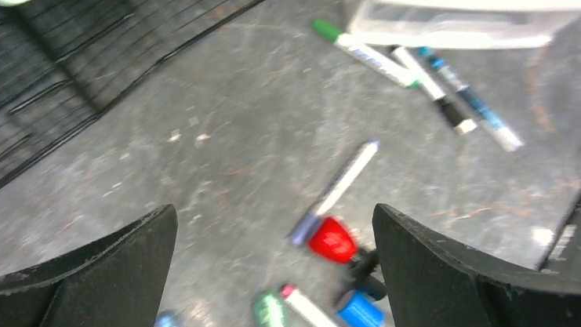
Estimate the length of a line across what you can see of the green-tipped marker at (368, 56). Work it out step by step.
Actual span ≈ 12.5 cm
Endpoints: (313, 23), (418, 86)
Span in the image = sqrt((418 - 313)^2 + (86 - 23)^2) = 122 px
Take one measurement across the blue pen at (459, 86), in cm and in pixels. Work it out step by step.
Actual span ≈ 14.3 cm
Endpoints: (424, 47), (516, 148)
Span in the image = sqrt((516 - 424)^2 + (148 - 47)^2) = 137 px
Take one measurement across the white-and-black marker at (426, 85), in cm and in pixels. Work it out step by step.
Actual span ≈ 11.3 cm
Endpoints: (393, 50), (469, 131)
Span in the image = sqrt((469 - 393)^2 + (131 - 50)^2) = 111 px
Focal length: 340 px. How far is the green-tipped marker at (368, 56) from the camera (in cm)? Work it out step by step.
Distance = focal length * actual span / span in the image = 340 * 12.5 / 122 = 34.8 cm
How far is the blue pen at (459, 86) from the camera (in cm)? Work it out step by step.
Distance = focal length * actual span / span in the image = 340 * 14.3 / 137 = 35.5 cm
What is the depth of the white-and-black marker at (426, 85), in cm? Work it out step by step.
Distance = focal length * actual span / span in the image = 340 * 11.3 / 111 = 34.6 cm
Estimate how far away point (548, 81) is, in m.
0.372
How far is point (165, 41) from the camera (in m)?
0.323
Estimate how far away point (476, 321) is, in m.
0.072
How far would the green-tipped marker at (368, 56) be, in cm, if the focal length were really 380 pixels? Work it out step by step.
Distance = focal length * actual span / span in the image = 380 * 12.5 / 122 = 38.9 cm
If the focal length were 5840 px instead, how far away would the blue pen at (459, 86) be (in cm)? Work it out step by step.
Distance = focal length * actual span / span in the image = 5840 * 14.3 / 137 = 609.6 cm
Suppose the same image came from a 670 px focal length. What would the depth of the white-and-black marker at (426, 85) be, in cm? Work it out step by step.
Distance = focal length * actual span / span in the image = 670 * 11.3 / 111 = 68.2 cm
